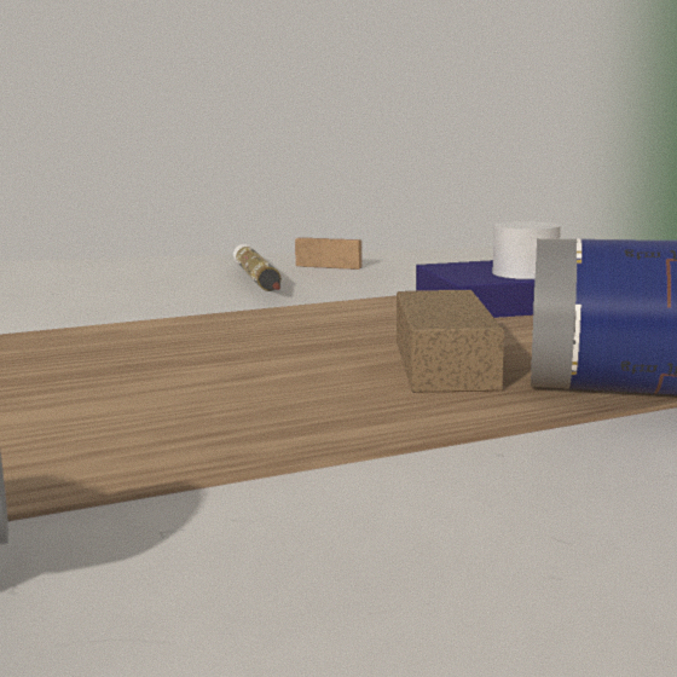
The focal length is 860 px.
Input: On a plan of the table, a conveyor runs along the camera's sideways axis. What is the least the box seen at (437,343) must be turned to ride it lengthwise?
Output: 89°
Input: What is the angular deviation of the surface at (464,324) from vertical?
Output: 88°
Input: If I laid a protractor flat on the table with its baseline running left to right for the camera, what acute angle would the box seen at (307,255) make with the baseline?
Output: 21°
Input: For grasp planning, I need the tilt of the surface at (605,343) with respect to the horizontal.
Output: 82°
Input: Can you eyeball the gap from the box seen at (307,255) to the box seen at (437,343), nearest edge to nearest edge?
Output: 22.4 centimetres
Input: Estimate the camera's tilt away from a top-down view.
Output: 76°
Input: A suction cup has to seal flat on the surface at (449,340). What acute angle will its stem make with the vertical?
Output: 90°
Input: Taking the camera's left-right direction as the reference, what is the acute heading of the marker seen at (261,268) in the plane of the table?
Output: 75°
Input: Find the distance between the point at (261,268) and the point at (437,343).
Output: 24.4 centimetres
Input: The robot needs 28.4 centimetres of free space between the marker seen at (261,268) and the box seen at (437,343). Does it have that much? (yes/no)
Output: No
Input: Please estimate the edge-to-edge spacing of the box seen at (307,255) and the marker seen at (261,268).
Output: 2.8 centimetres
